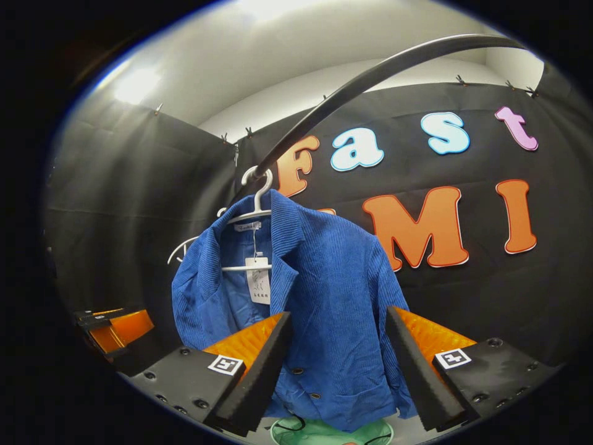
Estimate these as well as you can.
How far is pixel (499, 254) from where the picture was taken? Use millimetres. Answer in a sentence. The depth of pixel (499, 254) is 398 mm.
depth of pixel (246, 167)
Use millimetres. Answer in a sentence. Measured from the camera, pixel (246, 167) is 1161 mm away.
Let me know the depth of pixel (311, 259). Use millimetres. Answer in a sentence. The z-distance from the camera to pixel (311, 259) is 286 mm.
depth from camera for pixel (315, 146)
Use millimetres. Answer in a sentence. The estimated depth of pixel (315, 146) from the camera is 918 mm.
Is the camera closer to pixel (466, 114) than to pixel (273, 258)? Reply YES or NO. NO.
